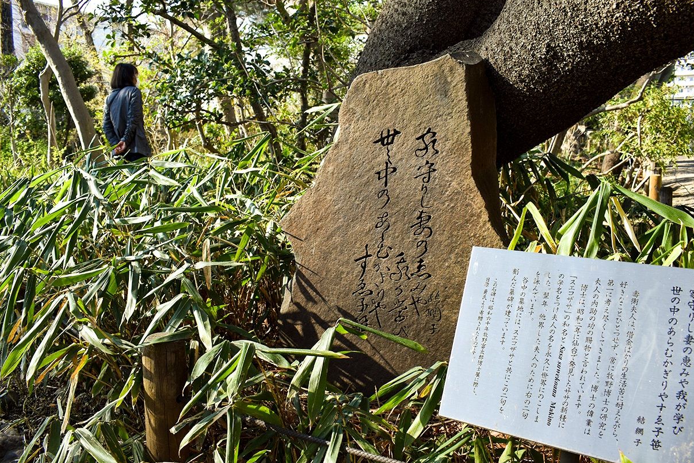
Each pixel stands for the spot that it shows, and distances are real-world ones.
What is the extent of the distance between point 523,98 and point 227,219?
1.28 meters

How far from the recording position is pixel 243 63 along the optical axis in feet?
15.2

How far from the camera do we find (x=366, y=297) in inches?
91.0

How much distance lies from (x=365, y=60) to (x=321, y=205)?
0.69 metres

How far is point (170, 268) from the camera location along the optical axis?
7.74 ft

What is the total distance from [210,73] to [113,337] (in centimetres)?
280

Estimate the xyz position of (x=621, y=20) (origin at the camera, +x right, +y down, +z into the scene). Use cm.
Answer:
(83, -64, 186)

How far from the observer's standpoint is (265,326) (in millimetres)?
2731

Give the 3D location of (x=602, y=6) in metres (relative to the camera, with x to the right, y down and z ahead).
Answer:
(0.78, -0.69, 1.88)

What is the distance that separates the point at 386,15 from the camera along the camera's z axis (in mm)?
2571

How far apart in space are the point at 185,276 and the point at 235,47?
2.75 metres

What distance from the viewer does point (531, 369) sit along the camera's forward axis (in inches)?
60.0

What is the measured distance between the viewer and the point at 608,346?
1.45m

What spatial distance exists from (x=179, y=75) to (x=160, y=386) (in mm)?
3200

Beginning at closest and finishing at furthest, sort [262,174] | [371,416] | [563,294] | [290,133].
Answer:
[563,294] < [371,416] < [262,174] < [290,133]

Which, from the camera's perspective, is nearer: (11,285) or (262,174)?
(11,285)

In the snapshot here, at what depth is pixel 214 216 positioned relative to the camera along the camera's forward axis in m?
2.59

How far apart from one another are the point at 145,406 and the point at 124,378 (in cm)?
40

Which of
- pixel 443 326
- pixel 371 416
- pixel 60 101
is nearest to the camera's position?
pixel 371 416

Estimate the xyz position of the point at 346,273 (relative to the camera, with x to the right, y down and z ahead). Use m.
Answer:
(0.00, 0.16, 2.35)

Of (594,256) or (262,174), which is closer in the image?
(594,256)

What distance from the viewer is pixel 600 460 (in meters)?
1.44

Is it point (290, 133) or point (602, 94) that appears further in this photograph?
point (290, 133)
